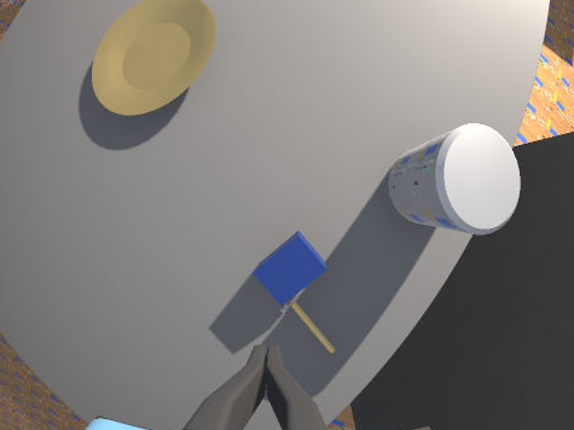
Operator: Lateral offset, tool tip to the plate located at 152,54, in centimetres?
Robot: left 14.2 centimetres
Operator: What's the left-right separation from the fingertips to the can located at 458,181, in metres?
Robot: right 0.115 metres
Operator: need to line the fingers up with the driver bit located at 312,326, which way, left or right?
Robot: right
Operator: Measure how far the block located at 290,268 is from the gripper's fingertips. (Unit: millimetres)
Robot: 109 millimetres
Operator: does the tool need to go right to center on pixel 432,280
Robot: yep
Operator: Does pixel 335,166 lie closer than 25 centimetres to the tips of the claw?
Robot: yep
